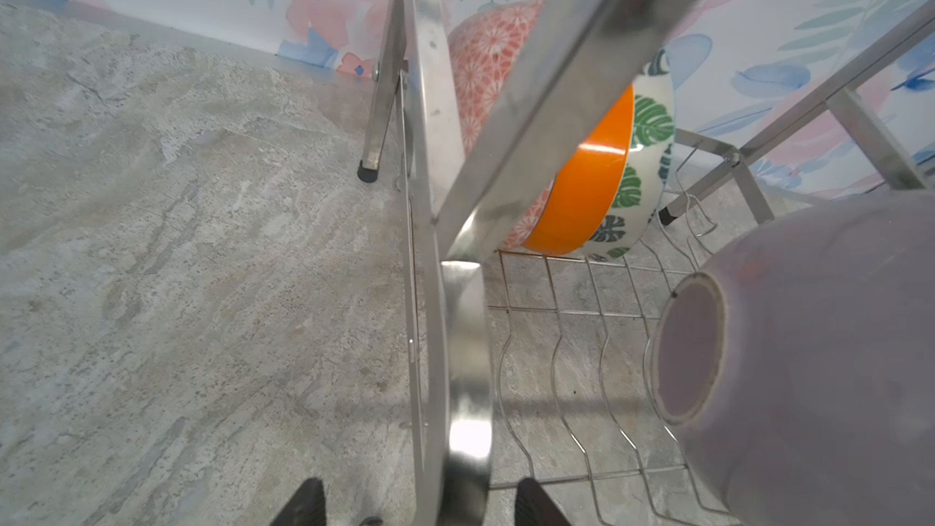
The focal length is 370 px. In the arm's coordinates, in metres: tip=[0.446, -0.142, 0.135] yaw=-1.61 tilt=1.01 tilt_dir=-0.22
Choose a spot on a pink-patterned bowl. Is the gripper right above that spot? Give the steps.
Pink-patterned bowl: pixel (488, 56)
Where the gripper would land: (421, 499)
Error right in the image ≈ 0.023 m
Error up in the image ≈ 0.152 m
Image right, in the arm's axes = (cos(yaw), sin(yaw)) = (cos(-1.61), sin(-1.61)) = (-0.039, -0.999)
Image up, in the arm's axes = (-sin(yaw), cos(yaw)) = (0.999, -0.039)
Move = error right × image right + error up × image up = 0.023 × (-0.039, -0.999) + 0.152 × (0.999, -0.039) = (0.151, -0.029) m
Target = tip + move = (0.446, -0.142) + (0.151, -0.029) = (0.597, -0.171) m
Distance to move = √(0.151² + (-0.029)²) = 0.154 m
Lined up (within 0.02 m)? 0.154 ≥ 0.02, so no
